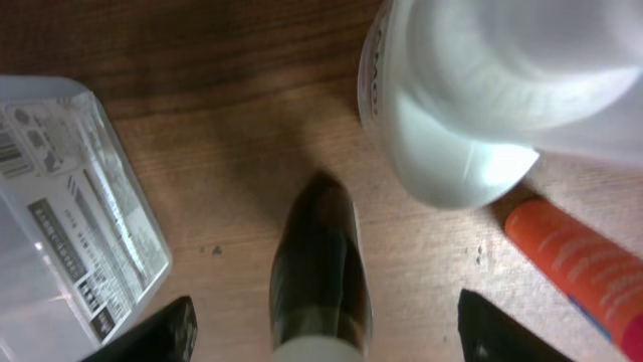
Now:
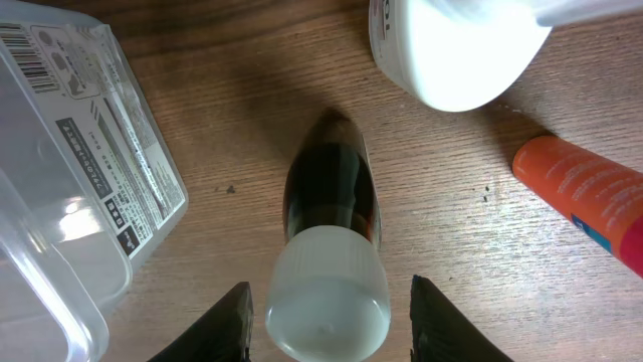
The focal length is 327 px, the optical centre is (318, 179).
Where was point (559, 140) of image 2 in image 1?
[550, 206]
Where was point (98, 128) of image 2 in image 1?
[76, 204]
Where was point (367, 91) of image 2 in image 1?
[357, 155]
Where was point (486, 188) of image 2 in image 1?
[479, 251]
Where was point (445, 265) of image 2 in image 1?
[439, 326]
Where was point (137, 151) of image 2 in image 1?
[117, 221]
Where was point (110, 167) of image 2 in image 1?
[86, 245]
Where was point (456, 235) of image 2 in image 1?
[449, 297]
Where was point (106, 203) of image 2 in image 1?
[80, 287]
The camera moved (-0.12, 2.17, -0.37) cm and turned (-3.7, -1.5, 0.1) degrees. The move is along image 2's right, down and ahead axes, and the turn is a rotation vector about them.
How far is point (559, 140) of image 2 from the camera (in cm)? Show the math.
In image 1: (550, 206)
Lens distortion: small
Without the rotation = (550, 206) rotated by (3.7, 1.5, -0.1) degrees = (562, 185)
Parallax in y = 185 − 140 = 45 px
Pixels from centre = 185 − 179 = 6 px
Depth = (focal length × move down − pixels from centre × move ahead) ÷ parallax = (327 × 2.17 − 6 × (-0.37)) ÷ 45 = (709.59 − (-2.22)) ÷ 45 = 711.81 ÷ 45 = 15.8 cm
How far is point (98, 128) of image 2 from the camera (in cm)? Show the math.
In image 1: (76, 204)
Lens distortion: small
Without the rotation = (76, 204) rotated by (3.7, 1.5, -0.1) degrees = (90, 183)
Parallax in y = 183 − 128 = 55 px
Pixels from centre = 183 − 179 = 4 px
Depth = (focal length × move down − pixels from centre × move ahead) ÷ parallax = (327 × 2.17 − 4 × (-0.37)) ÷ 55 = (709.59 − (-1.48)) ÷ 55 = 711.07 ÷ 55 = 12.9 cm
